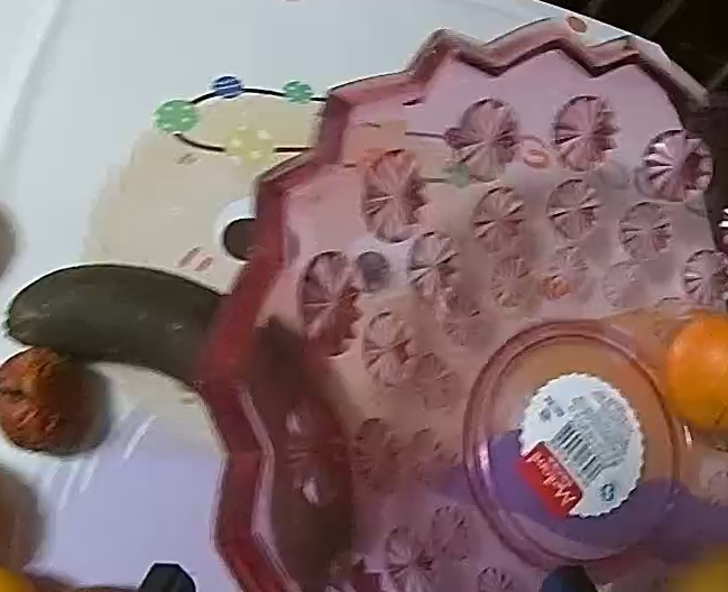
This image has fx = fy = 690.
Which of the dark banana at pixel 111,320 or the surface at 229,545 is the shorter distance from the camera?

The surface at 229,545

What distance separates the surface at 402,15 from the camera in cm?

31.9 centimeters

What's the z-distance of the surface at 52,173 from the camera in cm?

24.4 centimeters

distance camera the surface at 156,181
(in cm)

25.3 centimeters

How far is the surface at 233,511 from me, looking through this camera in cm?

14.5 centimeters

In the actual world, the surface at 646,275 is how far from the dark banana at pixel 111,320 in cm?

20.7 centimeters

